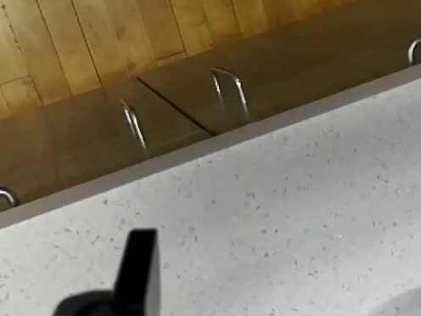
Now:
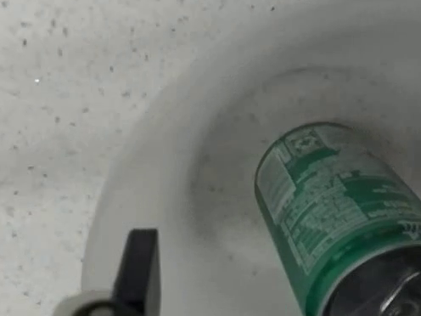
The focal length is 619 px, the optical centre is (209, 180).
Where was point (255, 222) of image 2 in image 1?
out of view
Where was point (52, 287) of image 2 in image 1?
out of view
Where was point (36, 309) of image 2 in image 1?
out of view
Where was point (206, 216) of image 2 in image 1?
out of view
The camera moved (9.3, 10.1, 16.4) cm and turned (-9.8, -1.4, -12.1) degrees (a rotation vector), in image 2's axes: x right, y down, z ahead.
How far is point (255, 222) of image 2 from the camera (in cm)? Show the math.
Match in image 1: out of view, so can't triangulate
Depth ≈ 30.0 cm
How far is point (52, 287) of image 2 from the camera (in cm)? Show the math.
Match in image 1: out of view, so can't triangulate
Depth ≈ 30.0 cm
